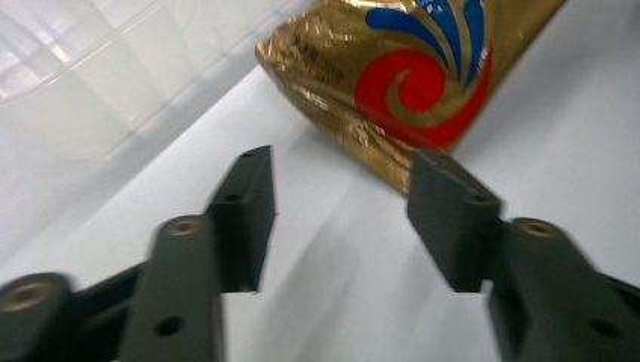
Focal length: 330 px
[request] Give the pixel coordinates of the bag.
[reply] (x=408, y=68)
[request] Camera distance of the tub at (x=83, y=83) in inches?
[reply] 5.5 in
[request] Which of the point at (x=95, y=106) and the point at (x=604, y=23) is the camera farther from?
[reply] the point at (x=604, y=23)
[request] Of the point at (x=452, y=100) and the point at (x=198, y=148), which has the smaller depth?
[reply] the point at (x=452, y=100)
